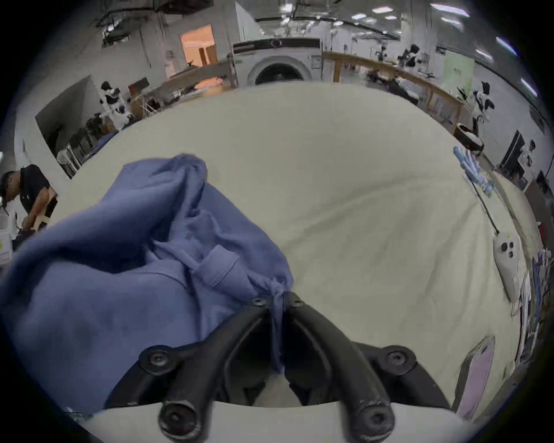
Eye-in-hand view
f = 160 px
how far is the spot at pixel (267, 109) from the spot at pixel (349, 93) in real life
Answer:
As the crow flies, the spot at pixel (349, 93) to the spot at pixel (267, 109) is 34.7cm.
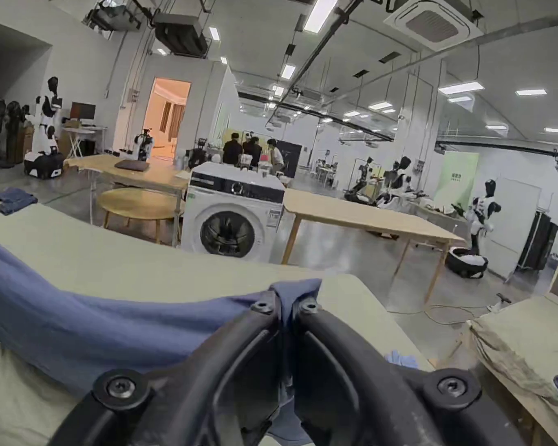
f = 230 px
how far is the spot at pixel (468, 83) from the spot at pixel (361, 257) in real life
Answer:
As the crow flies, the spot at pixel (361, 257) to the spot at pixel (468, 83) is 395.6cm.
